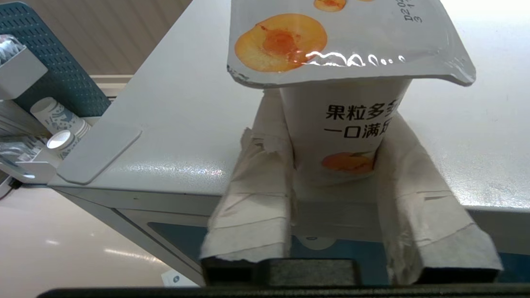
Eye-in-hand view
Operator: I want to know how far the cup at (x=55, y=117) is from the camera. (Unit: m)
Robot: Roughly 0.723 m.
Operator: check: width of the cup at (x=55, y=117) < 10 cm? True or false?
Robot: true
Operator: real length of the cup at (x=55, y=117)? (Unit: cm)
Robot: It comes to about 11.5 cm.
